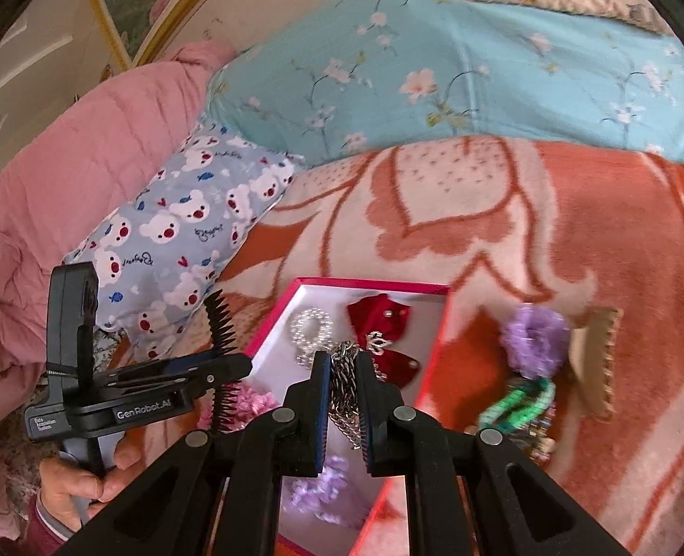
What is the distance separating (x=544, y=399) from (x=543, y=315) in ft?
0.265

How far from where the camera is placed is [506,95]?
32.1cm

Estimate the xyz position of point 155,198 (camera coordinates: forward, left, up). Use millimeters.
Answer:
(440, 349, 152)

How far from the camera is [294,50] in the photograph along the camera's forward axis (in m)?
0.411

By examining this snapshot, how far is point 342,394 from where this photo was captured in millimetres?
117

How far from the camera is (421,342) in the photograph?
27.4 centimetres

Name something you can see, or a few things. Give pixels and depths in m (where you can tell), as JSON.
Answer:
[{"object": "green bracelet", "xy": [519, 403]}, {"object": "red bow", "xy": [381, 325], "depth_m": 0.299}, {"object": "pearl bracelet", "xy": [311, 325]}, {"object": "silver chain", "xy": [341, 385]}, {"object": "tan comb", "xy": [598, 362]}, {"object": "purple scrunchie", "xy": [320, 482], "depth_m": 0.182}]

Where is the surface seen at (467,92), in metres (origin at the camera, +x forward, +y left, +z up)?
(0.349, -0.199, 0.295)

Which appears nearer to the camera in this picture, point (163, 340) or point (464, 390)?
point (464, 390)

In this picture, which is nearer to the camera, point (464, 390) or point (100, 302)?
point (464, 390)

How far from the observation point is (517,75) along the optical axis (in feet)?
0.940

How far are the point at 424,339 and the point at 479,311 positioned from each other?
6.9 centimetres

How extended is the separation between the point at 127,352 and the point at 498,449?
682 millimetres

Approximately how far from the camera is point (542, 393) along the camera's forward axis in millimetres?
181

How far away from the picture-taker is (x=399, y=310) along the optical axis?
12.05 inches

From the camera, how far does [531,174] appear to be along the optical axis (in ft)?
1.073

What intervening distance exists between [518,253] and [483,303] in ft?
0.294

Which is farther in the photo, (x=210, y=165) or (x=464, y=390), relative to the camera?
(x=210, y=165)
